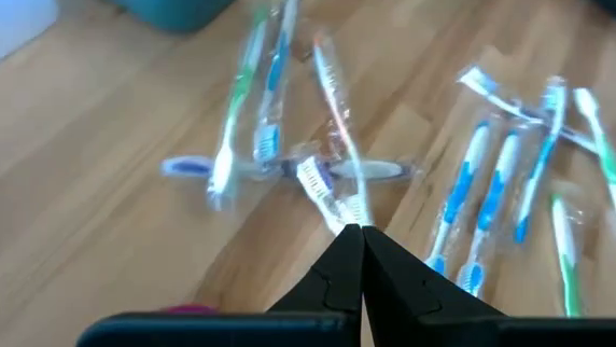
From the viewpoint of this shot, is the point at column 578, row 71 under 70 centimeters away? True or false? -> true
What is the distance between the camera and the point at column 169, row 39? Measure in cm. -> 28.3 centimeters
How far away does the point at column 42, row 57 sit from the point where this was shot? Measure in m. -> 0.254 meters
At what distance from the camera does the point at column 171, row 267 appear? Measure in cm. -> 21.8 centimeters
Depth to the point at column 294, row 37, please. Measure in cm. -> 31.2 centimeters
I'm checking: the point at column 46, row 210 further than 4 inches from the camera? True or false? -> true
